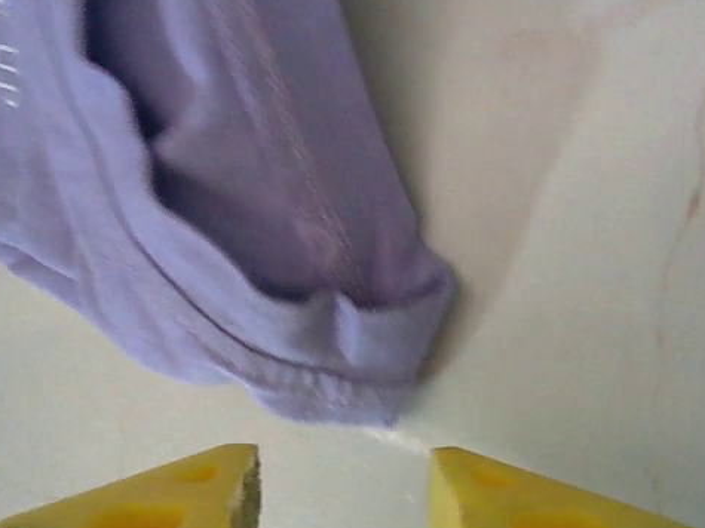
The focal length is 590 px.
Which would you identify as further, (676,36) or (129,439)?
(129,439)

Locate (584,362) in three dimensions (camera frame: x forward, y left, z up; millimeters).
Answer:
(104, -41, -18)

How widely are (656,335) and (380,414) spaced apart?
5.4 cm

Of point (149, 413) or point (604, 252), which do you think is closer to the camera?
point (604, 252)

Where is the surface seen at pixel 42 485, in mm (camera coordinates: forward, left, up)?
(202, 110, -79)

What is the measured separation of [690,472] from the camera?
97mm

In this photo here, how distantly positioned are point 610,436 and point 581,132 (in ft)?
0.176

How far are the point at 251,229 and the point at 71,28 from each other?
0.190ft

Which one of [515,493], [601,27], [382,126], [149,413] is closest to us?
[515,493]

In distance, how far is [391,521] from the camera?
0.128 metres

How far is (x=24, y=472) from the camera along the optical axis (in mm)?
208

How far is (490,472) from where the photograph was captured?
82 mm

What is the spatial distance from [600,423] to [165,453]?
0.389 feet

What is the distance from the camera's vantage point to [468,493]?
0.246ft

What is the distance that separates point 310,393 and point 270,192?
0.041 meters

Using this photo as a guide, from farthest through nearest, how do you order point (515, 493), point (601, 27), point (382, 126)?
point (382, 126)
point (601, 27)
point (515, 493)

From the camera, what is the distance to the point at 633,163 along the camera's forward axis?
0.098m

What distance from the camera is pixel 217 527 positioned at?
0.222 ft

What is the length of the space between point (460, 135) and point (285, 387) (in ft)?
0.200

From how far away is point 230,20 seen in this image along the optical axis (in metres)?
0.103

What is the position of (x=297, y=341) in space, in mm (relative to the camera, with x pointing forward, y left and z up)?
(113, 11, -15)

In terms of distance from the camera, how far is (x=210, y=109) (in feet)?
0.352

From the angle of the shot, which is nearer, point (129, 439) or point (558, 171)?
point (558, 171)
